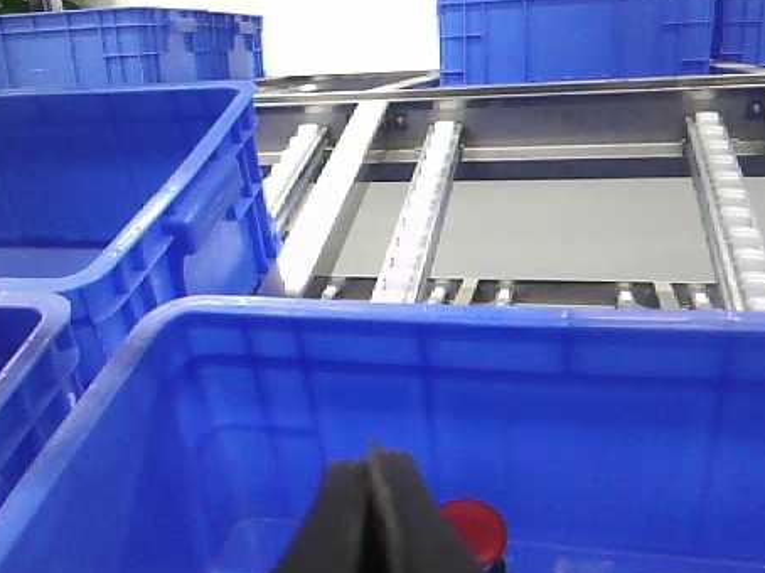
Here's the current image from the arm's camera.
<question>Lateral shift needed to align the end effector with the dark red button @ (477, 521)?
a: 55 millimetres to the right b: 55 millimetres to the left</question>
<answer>a</answer>
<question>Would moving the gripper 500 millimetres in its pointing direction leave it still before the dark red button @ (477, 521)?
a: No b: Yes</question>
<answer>a</answer>
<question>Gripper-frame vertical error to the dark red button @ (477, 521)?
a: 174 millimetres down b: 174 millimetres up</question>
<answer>a</answer>
